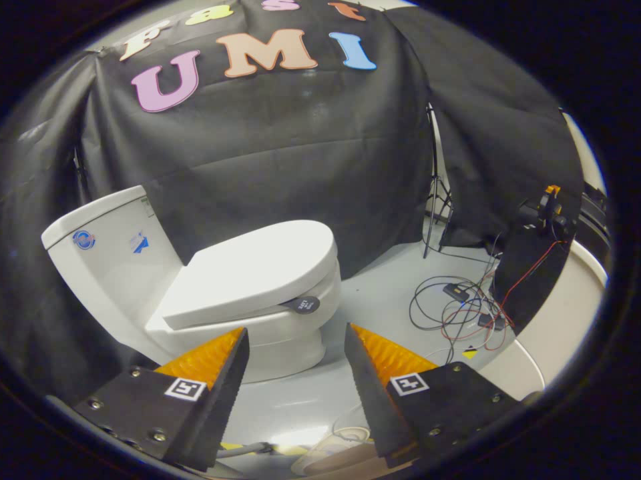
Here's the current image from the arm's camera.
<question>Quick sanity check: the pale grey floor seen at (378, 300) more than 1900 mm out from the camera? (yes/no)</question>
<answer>no</answer>
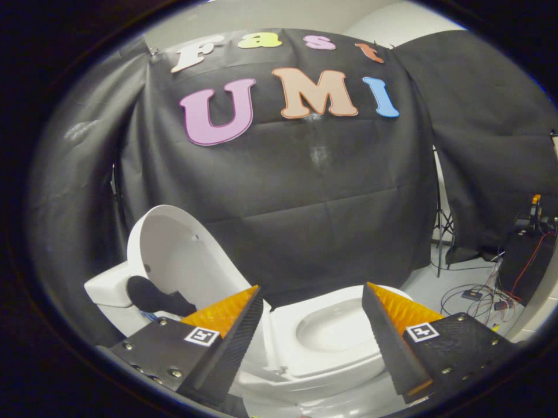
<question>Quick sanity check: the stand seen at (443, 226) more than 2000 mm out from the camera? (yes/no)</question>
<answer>no</answer>
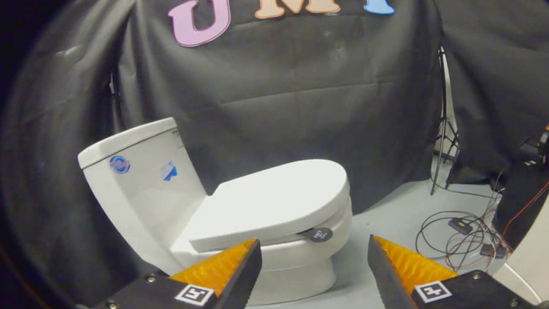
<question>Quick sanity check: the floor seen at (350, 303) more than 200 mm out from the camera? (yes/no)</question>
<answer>yes</answer>
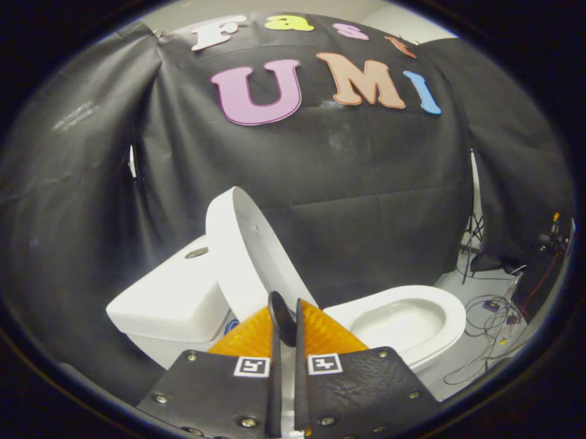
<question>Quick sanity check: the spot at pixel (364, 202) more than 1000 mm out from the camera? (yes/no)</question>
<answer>no</answer>
